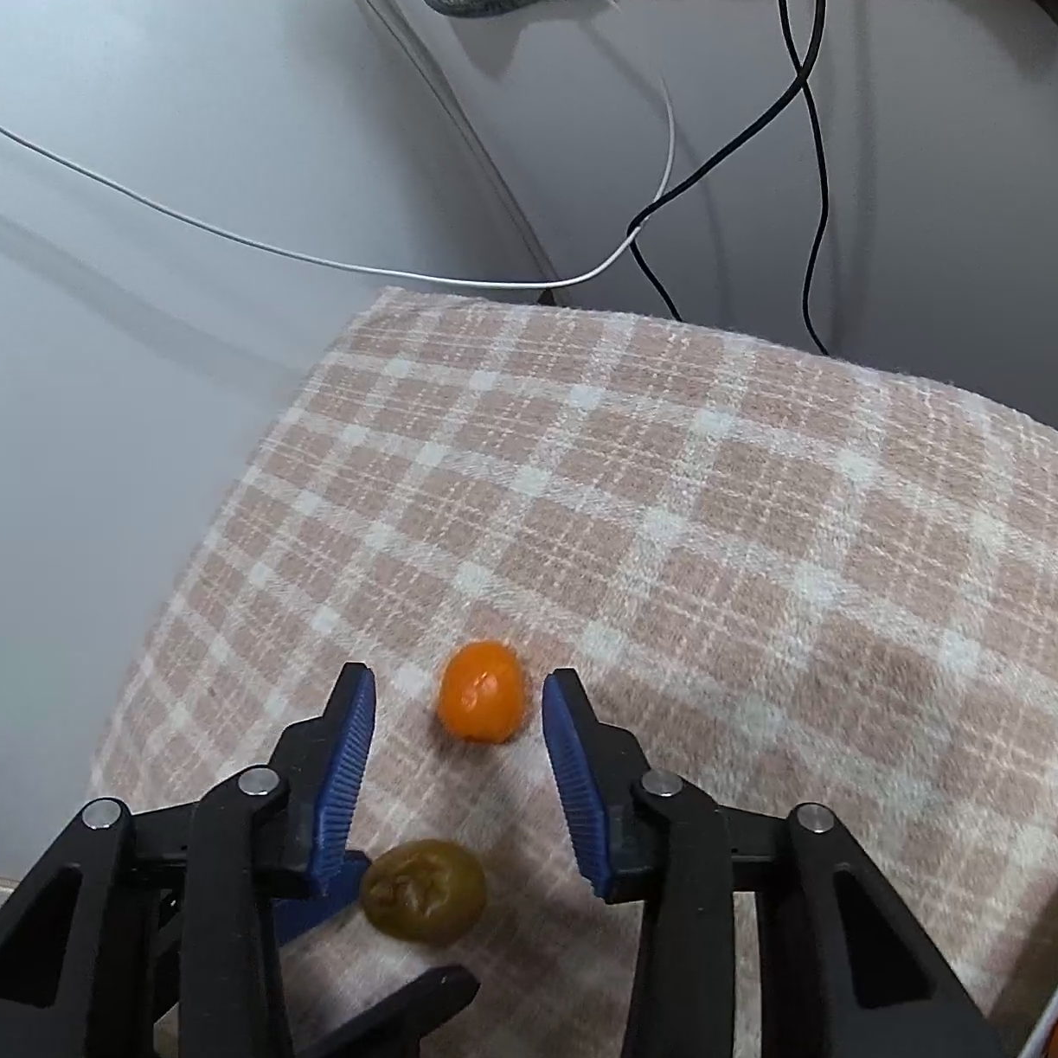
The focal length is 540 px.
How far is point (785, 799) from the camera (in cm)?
9.8
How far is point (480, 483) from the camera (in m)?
0.186
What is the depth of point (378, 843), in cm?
14.4
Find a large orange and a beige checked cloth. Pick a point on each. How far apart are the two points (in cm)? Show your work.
Large orange: pixel (484, 685), depth ≈ 13.4 cm
Beige checked cloth: pixel (860, 591), depth ≈ 10.8 cm
Difference across the image ≈ 10.0 cm
Depth difference = 13.4 - 10.8 = 2.6 cm
Straight-line distance = sqrt(difference across the image^2 + depth difference^2) = sqrt(10.0^2 + 2.6^2) = 10.3 cm
